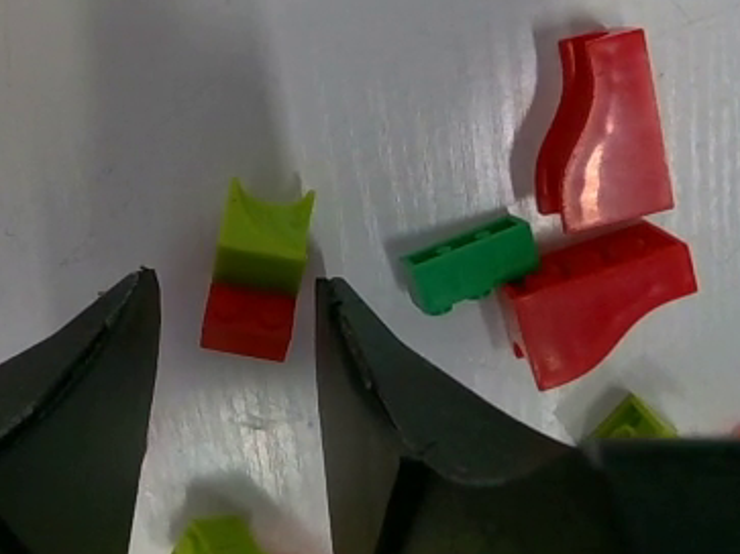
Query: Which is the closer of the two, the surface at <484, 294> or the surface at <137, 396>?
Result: The surface at <137, 396>
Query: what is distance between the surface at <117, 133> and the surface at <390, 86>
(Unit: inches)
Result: 2 inches
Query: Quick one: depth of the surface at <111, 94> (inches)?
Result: 6 inches
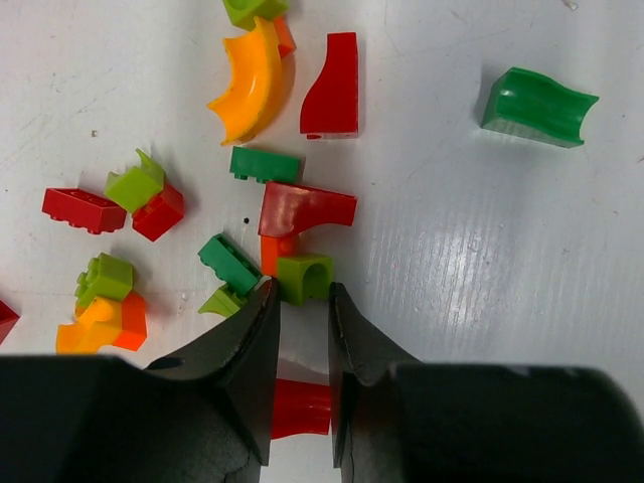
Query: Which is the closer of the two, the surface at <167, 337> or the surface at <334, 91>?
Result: The surface at <334, 91>
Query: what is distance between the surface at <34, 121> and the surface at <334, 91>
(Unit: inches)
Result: 5 inches
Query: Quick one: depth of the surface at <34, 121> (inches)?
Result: 6 inches
